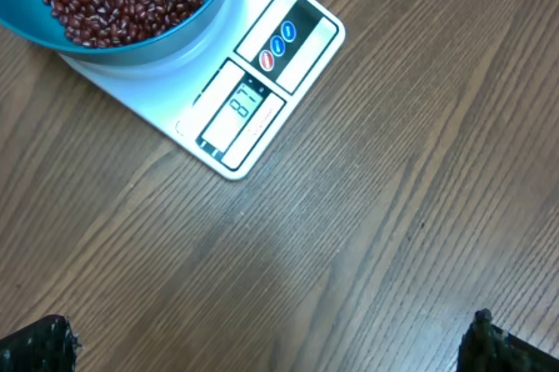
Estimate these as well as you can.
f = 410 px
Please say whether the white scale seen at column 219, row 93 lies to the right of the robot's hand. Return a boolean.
false
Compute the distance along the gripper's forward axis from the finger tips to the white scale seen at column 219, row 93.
approximately 23 cm
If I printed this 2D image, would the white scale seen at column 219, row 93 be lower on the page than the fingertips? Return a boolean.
false
